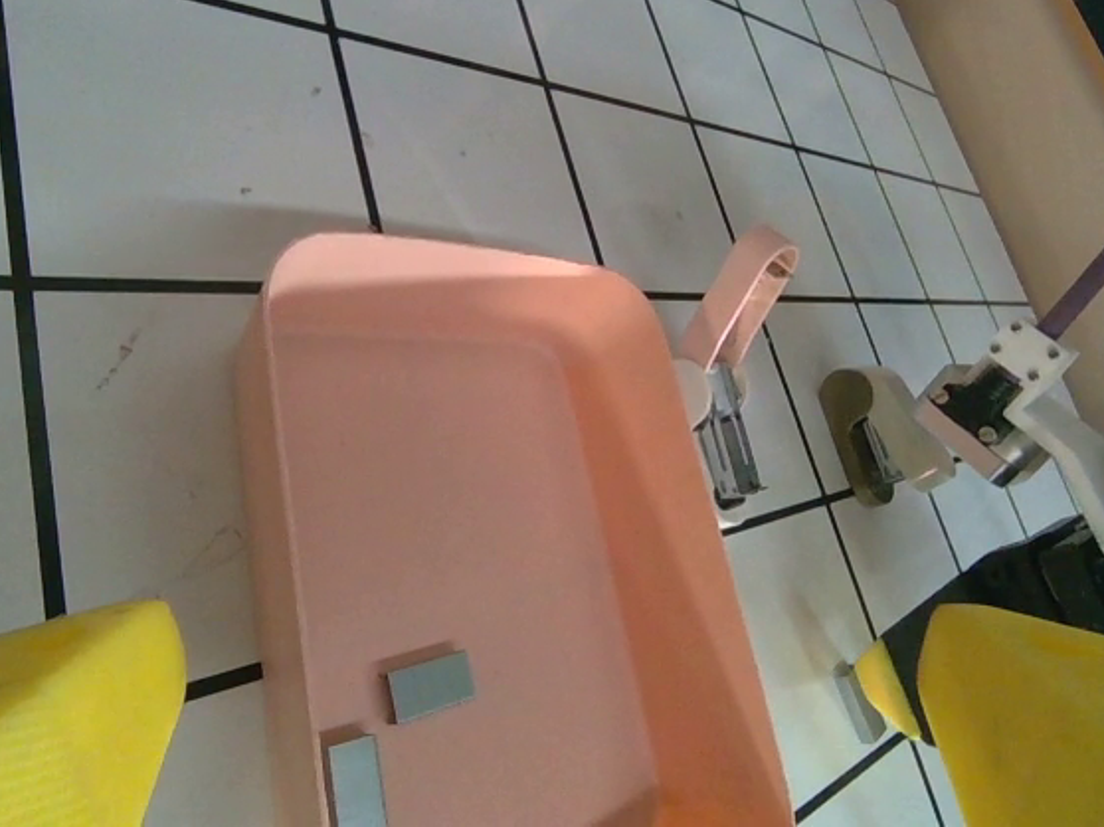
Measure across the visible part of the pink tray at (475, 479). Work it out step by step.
Physical size ~ 12.9 cm
Edge pixels: (251, 554), (712, 517)
Apparent size = sqrt((712 - 251)**2 + (554 - 517)**2) = 462 px
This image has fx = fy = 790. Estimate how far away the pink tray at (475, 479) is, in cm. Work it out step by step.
Depth = focal length * physical size / apparent size = 790 * 12.9 / 462 = 22.1 cm
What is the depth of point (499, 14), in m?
0.337
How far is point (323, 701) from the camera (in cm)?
18.9
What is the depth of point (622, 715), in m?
0.241
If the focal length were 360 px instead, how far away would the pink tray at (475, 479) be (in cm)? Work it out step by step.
Depth = focal length * physical size / apparent size = 360 * 12.9 / 462 = 10.1 cm
